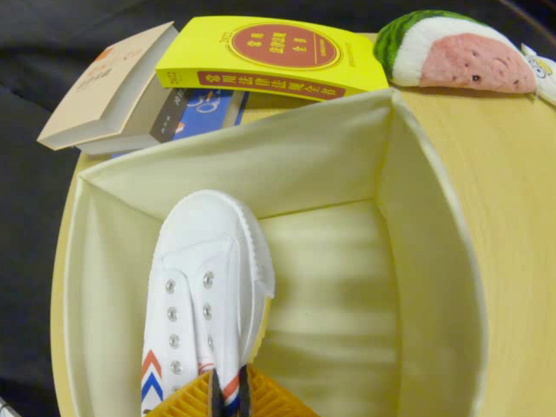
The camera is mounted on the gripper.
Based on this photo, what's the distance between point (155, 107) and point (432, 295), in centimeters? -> Approximately 33.3 centimeters
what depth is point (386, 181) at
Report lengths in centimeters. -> Approximately 19.0 centimeters
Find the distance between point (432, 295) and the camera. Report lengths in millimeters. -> Approximately 129 millimeters
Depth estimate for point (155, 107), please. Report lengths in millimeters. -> Approximately 283 millimeters
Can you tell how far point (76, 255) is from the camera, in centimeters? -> Approximately 12.7 centimeters
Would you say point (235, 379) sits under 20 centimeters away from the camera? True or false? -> True
